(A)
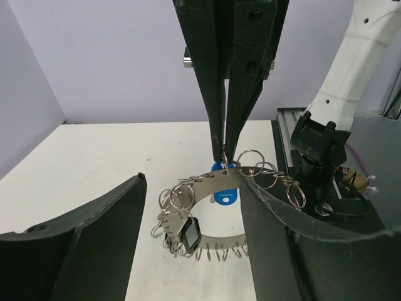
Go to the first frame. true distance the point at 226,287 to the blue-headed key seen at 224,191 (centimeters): 23.7
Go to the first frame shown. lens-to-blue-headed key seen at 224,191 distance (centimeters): 20.5
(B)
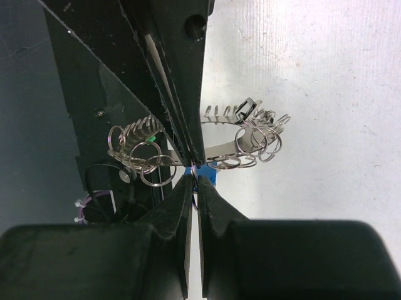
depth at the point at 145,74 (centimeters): 9.4
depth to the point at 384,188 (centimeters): 37.1
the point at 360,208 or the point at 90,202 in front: point at 360,208
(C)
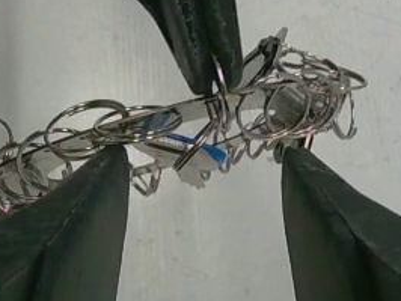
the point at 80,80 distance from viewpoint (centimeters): 41.9
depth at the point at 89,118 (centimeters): 41.7
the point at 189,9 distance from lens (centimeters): 13.8
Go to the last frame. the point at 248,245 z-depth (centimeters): 42.2
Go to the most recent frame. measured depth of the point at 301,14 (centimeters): 46.7
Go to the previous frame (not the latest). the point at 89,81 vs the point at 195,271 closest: point at 89,81
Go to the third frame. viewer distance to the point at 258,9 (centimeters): 45.9
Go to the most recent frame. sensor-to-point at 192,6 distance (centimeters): 13.8
